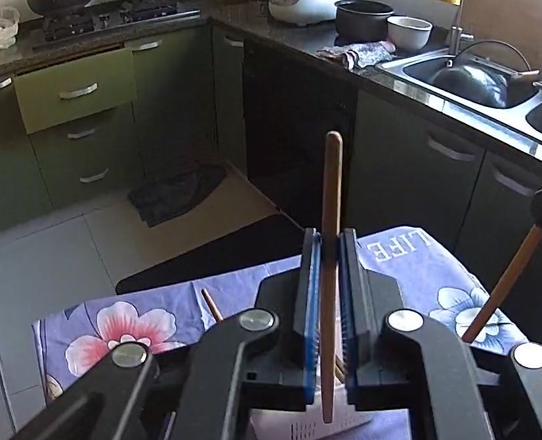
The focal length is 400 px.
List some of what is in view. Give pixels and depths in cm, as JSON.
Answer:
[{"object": "flowered cloth", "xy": [121, 330], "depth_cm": 51.3}, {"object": "white basket", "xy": [305, 432], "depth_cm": 36.1}, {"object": "wooden chopstick", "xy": [331, 239], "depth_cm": 12.6}]

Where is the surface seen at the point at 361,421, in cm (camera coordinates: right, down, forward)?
(9.0, 22.6, 39.8)

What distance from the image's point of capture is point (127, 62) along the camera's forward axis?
1374 millimetres

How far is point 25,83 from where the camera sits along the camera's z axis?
1.184 metres

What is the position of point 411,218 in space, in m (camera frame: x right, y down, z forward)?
(0.382, 0.002, 1.060)

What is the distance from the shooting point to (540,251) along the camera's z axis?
737 mm

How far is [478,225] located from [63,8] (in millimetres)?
1676

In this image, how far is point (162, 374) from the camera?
0.078m

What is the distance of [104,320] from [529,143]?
84.5 centimetres

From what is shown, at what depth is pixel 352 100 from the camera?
1.058m

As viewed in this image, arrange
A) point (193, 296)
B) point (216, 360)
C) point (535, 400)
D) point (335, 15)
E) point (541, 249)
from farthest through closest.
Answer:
point (335, 15), point (541, 249), point (193, 296), point (216, 360), point (535, 400)

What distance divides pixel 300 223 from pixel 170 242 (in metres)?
0.555

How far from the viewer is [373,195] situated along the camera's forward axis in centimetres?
115.7

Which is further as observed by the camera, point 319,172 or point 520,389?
point 319,172

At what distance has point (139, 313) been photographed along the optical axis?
53.8 centimetres

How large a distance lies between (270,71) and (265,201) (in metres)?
0.674

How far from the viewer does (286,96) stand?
1.313m

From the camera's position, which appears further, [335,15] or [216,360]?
[335,15]
